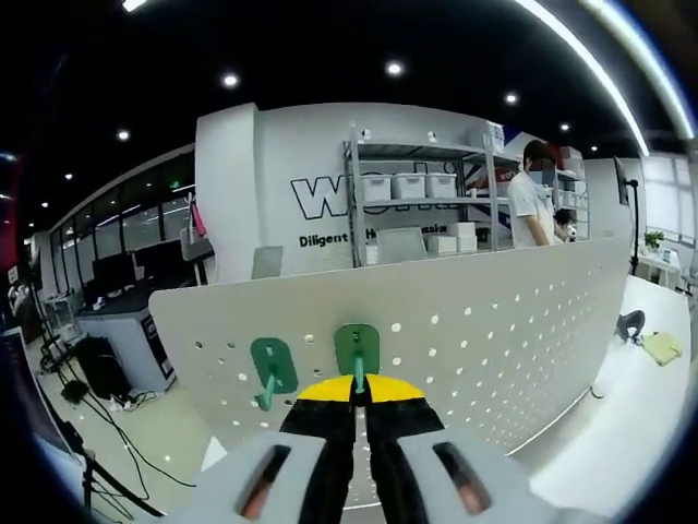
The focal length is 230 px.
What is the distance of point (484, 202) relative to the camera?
6.952 ft

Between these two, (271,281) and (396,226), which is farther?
(396,226)

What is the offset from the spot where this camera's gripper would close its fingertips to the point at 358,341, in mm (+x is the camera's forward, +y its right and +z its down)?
(1, 4, -9)

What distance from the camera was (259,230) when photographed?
2.143m

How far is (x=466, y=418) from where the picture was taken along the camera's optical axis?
0.561 feet

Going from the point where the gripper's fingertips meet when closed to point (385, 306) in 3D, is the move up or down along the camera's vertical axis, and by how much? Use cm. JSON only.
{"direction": "up", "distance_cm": 2.9}

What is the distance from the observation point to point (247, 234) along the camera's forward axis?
2113mm

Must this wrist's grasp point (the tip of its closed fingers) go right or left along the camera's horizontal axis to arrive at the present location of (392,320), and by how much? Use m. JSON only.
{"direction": "right", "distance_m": 0.024}

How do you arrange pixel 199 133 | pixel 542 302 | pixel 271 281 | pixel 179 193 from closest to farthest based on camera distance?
pixel 271 281, pixel 542 302, pixel 199 133, pixel 179 193

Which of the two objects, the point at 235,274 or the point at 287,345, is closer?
the point at 287,345

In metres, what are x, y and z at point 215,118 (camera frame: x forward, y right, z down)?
(1.786, -1.533, -1.638)

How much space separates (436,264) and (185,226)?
3.475 m

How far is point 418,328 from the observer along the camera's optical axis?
0.136 metres

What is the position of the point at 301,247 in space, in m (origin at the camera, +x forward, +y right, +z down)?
(2.495, -0.591, -0.226)

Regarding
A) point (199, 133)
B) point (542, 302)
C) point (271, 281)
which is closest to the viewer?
point (271, 281)

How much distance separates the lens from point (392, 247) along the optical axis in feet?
7.119

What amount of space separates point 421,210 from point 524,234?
147.6cm

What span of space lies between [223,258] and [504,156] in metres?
3.357

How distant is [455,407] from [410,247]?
209.0 cm

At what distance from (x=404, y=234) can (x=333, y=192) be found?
2.965 ft

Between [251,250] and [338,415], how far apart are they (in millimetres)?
2336

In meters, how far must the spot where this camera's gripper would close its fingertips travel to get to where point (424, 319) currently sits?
0.051

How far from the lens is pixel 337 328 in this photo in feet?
0.422

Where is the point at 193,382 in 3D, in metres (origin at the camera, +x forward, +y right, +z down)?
(0.124, -0.120, 0.085)

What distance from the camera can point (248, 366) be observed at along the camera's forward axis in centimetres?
12.7

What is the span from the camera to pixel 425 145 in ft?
6.370
